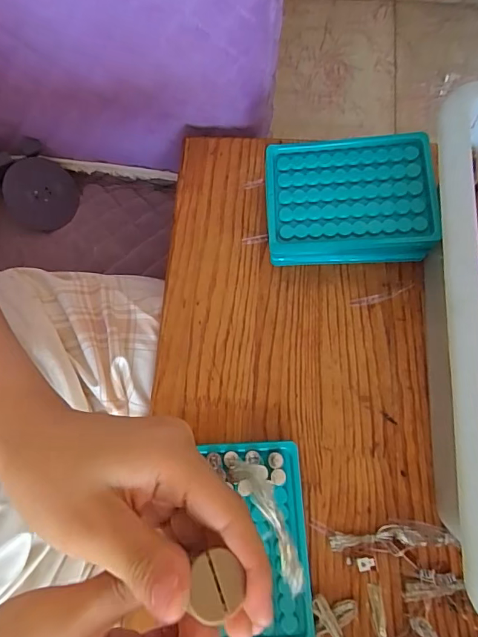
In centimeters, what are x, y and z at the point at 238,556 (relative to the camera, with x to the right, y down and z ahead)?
(0.0, 8.6, 16.3)

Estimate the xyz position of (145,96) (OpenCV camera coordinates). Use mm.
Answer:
(-91, -215, 410)

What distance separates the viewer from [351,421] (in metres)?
0.35

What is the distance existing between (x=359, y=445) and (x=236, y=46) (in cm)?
33.9

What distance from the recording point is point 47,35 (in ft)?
1.18

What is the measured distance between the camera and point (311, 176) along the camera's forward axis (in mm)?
359

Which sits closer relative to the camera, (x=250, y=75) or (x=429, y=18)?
(x=250, y=75)

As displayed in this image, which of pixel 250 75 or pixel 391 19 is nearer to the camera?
pixel 250 75

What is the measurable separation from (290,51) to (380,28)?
0.23 m

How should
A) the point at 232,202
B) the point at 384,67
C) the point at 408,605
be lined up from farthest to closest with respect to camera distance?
1. the point at 384,67
2. the point at 232,202
3. the point at 408,605

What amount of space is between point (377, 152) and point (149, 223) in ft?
0.87

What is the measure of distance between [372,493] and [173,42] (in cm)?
39.6

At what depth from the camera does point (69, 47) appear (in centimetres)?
36.9

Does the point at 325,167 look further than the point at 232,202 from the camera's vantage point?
No

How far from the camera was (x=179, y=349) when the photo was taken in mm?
373

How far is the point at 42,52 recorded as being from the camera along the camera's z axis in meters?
0.38

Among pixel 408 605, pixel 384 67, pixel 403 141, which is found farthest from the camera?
pixel 384 67

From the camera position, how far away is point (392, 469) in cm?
34.6

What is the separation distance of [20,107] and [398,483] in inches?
19.55

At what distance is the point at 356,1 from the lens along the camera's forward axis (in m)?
1.07

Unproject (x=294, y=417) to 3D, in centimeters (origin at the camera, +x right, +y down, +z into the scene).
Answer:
(4.5, 7.8, 35.6)

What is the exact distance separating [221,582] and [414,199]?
0.30 m

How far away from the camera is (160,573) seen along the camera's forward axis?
15.2 centimetres
